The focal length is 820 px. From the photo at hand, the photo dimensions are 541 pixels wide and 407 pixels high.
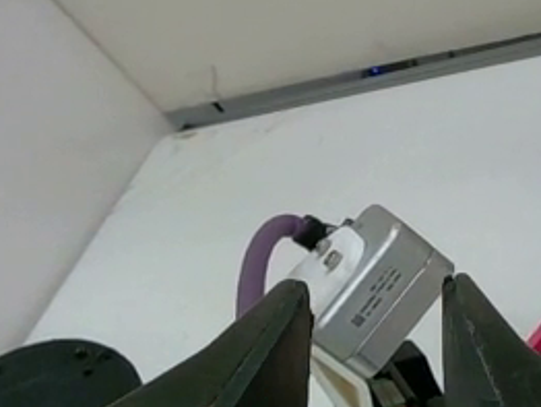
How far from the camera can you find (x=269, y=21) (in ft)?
2.864

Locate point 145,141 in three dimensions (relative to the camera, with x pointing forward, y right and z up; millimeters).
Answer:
(1051, -151, 77)

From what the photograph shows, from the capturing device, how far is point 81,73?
3.258 feet

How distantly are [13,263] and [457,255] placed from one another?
516 mm

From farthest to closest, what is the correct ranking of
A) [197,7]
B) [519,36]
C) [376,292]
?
[197,7]
[519,36]
[376,292]

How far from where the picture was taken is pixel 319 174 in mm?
786

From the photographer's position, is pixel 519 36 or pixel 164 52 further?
pixel 164 52

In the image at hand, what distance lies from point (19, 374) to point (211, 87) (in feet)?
2.607

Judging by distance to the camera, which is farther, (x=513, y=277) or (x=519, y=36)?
(x=519, y=36)

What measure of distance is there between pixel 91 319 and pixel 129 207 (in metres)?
0.164

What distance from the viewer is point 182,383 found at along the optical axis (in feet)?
0.321

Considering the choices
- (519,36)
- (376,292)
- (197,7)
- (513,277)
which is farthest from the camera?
(197,7)

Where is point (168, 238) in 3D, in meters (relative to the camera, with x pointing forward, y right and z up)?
(0.871, -0.102, -0.036)

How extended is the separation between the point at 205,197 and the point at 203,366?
786 mm

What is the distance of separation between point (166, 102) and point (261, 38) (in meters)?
0.202

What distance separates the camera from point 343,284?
0.226 meters

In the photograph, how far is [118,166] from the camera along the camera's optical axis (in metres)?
1.021

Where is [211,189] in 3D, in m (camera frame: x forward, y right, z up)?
(0.891, -0.060, 0.016)

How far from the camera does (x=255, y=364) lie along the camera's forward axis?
10.2 centimetres

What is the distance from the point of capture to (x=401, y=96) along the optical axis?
796 mm

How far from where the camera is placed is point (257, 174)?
855 mm

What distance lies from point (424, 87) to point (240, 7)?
0.223 meters

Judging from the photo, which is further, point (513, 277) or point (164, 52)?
point (164, 52)
